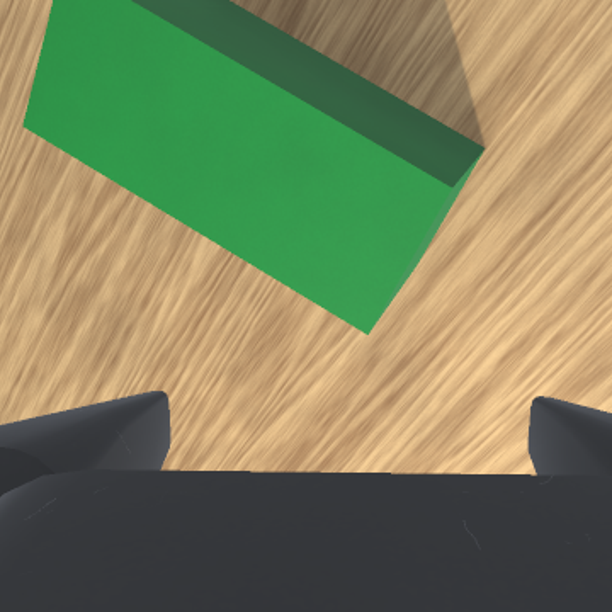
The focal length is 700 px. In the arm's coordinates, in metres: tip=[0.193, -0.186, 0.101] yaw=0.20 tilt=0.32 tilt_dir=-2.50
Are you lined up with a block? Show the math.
Block: at (252, 143)
Spot straight below the gripper: (459, 238)
Gap right in the picture ~ -0.044 m
Gap up in the picture ~ 0.035 m
Picture right, in the arm's axes = (cos(yaw), sin(yaw)) = (cos(0.20), sin(0.20)) = (0.980, 0.199)
Picture up, in the arm's axes = (-sin(yaw), cos(yaw)) = (-0.199, 0.980)
Move = gap right * picture right + gap up * picture up = -0.044 * (0.980, 0.199) + 0.035 * (-0.199, 0.980) = (-0.050, 0.026) m
Goal = tip + move = (0.193, -0.186) + (-0.050, 0.026) = (0.143, -0.160) m
Distance to move = sqrt((-0.050)**2 + 0.026**2) = 0.056 m
Lined up (within 0.02 m)? 0.056 >= 0.02, so no
